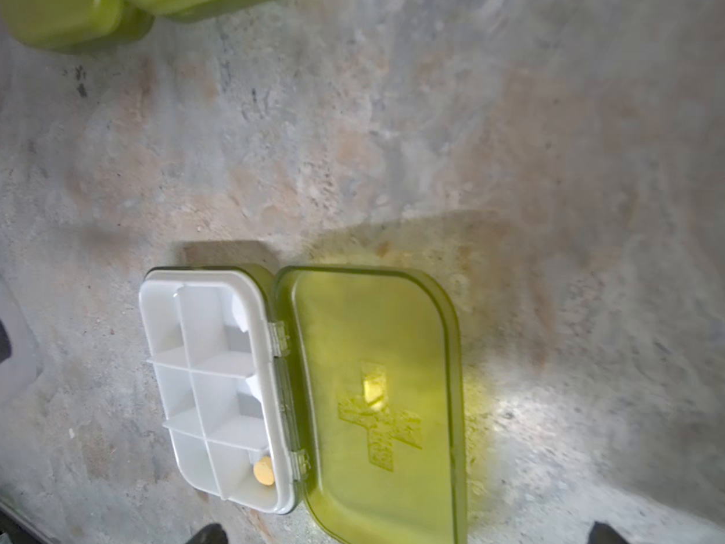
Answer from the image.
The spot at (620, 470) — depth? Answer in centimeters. around 9.6 cm
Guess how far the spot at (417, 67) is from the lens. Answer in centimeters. around 11.1 cm
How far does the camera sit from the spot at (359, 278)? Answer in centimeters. around 13.2 cm
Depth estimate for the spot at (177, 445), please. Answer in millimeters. around 183 mm
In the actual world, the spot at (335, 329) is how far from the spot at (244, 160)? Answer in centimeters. around 6.6 cm
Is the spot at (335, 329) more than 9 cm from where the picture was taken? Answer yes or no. yes
